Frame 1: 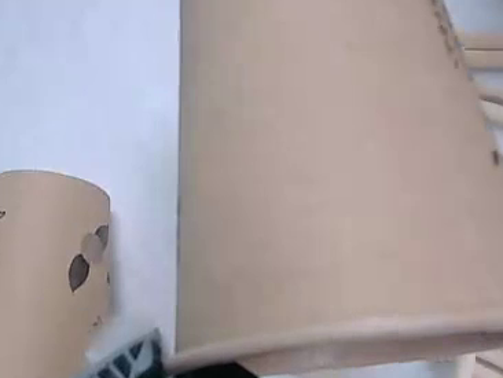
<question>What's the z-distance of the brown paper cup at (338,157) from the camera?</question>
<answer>101 mm.</answer>
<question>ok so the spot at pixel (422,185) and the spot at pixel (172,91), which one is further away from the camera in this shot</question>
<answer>The spot at pixel (172,91).</answer>
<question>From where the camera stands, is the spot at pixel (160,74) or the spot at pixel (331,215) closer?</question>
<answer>The spot at pixel (331,215).</answer>
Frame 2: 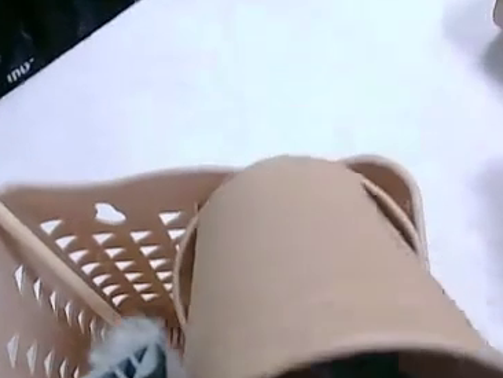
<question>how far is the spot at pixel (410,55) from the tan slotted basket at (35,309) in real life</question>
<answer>280 mm.</answer>
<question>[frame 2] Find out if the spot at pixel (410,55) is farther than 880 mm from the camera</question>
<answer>No.</answer>
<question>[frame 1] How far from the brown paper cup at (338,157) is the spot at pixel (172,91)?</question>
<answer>184 mm.</answer>
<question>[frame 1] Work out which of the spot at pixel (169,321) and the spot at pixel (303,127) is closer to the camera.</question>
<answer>The spot at pixel (303,127).</answer>
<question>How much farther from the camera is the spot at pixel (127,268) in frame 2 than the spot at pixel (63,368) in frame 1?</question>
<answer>55 mm.</answer>
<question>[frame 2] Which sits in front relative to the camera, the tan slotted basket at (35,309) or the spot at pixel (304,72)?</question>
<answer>The tan slotted basket at (35,309).</answer>
